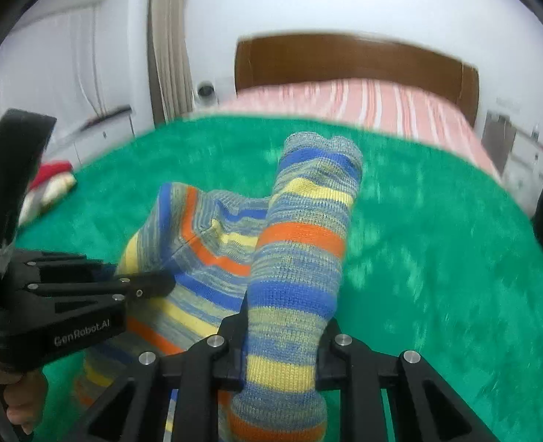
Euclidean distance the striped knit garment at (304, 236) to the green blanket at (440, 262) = 26.3 cm
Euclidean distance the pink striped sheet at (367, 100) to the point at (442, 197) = 99.8 cm
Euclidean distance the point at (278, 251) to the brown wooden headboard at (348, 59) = 174.7 cm
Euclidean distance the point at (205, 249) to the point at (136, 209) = 25.5 cm
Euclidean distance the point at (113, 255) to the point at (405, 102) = 146.1 cm
